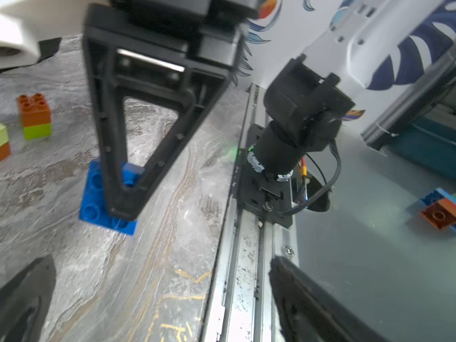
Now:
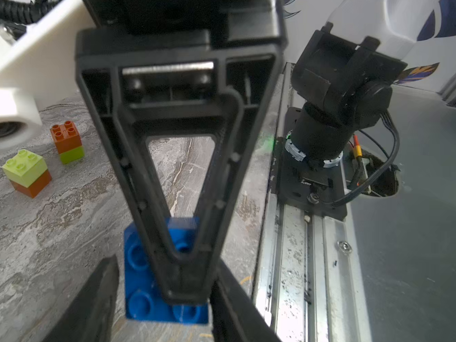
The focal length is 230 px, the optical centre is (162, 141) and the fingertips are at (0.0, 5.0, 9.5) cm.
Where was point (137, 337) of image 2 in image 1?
[97, 327]
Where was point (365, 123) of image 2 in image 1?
[316, 147]
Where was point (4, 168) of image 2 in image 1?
out of view
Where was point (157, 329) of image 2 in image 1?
[119, 319]
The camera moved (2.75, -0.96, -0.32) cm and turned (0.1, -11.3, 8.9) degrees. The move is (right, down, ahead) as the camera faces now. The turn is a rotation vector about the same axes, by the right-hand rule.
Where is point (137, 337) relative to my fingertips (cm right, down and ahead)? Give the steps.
Match in image 1: (97, 327)
Lens distortion: small
Without the rotation = (97, 327) rotated by (-0.1, 11.3, -8.9) degrees = (172, 328)
Parallax in x = 172 - 137 = 35 px
Pixels from centre = 172 - 162 = 10 px
Depth = (focal length * move right - pixels from centre * move ahead) / parallax = (230 * 2.75 - 10 * (-0.32)) / 35 = (632.5 - (-3.2)) / 35 = 635.7 / 35 = 18.2 cm
Right of the camera ~ -1.9 cm
Down from the camera ~ 14.6 cm
Offset = (right, down, depth) - fingertips = (-1.9, 14.6, 18.2) - (0.0, 5.0, 9.5) = (-1.9, 9.6, 8.7) cm
If I closed now, would that point be between the fingertips? no
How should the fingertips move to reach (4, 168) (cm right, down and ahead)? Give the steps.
Match in image 1: out of view, so can't triangulate
Estimated depth ~ 26.0 cm
Right of the camera ~ -17.8 cm
Down from the camera ~ 2.9 cm
Offset = (right, down, depth) - fingertips = (-17.8, 2.9, 26.0) - (0.0, 5.0, 9.5) = (-17.8, -2.1, 16.5) cm
If I closed now, would that point be between the fingertips? no
